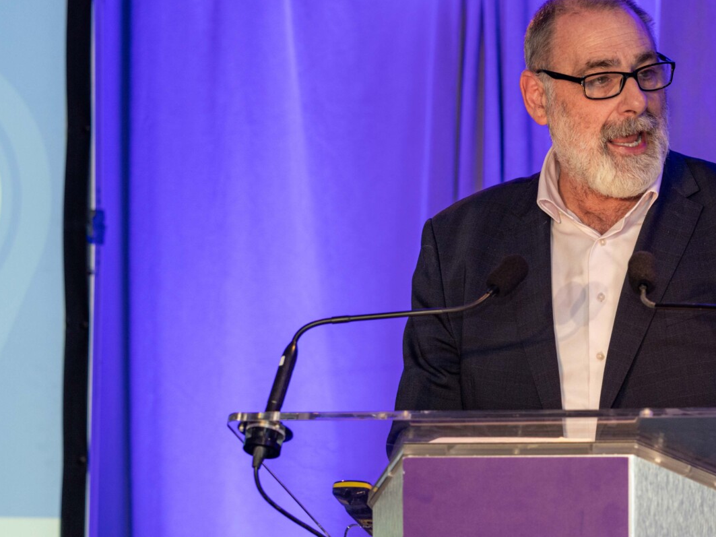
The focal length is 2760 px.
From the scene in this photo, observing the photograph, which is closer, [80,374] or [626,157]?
[626,157]

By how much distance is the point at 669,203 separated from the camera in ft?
15.0

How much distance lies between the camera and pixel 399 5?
6.38m

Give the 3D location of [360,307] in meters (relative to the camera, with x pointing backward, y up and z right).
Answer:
(-6.33, -0.09, 0.01)

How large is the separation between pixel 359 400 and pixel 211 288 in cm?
49

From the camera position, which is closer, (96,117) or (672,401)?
(672,401)

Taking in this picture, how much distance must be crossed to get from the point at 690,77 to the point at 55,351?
1.57m

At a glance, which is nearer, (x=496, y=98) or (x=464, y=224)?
(x=464, y=224)

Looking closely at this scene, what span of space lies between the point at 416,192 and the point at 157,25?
0.81 meters

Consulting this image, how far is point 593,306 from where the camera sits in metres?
4.54

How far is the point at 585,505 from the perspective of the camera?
275 cm

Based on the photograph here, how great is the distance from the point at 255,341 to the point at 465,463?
361 centimetres

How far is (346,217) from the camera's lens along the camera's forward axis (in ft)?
20.9

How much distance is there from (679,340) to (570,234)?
1.75 feet

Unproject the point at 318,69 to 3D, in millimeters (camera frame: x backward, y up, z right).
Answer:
(-6454, 461, -90)

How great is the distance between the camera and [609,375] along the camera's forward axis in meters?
4.19

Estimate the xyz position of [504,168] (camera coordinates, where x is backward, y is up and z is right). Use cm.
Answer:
(-608, 22, 32)

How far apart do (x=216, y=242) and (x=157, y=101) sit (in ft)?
1.26

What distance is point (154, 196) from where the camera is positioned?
6.60 metres

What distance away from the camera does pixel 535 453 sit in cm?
282

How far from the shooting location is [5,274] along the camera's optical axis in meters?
6.43
